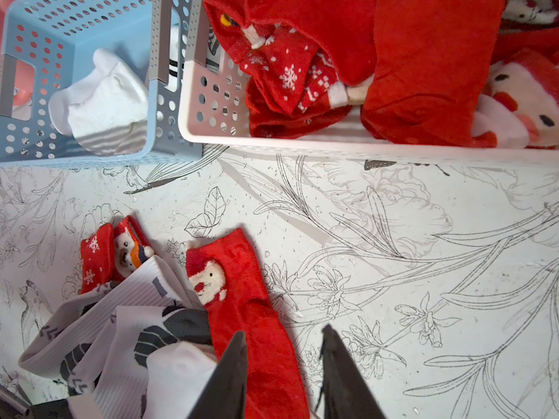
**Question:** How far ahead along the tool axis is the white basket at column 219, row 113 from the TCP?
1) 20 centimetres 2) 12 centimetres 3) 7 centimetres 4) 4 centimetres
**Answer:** 1

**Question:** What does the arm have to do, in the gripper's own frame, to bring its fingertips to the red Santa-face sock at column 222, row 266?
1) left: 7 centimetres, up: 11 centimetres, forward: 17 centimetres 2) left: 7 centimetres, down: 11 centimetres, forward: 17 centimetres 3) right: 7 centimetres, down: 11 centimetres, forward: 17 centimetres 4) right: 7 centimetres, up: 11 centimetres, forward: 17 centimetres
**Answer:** 2

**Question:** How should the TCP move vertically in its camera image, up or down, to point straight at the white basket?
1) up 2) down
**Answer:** 1

